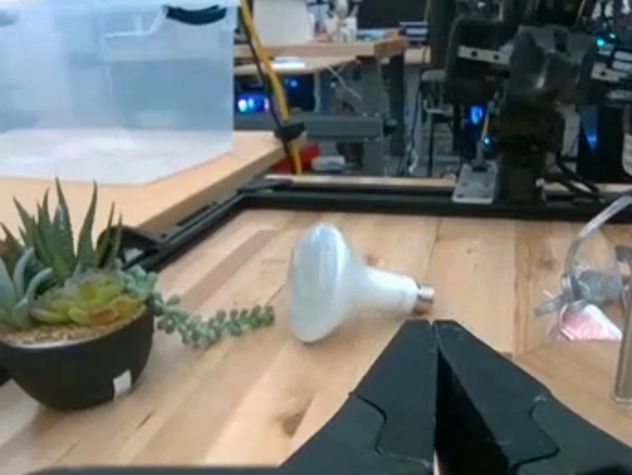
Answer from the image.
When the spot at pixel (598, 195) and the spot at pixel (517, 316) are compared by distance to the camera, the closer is the spot at pixel (517, 316).
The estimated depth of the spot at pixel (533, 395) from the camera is 72 millimeters.
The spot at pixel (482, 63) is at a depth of 570 millimeters.
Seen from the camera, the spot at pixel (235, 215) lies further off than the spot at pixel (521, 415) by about 728 millimeters.
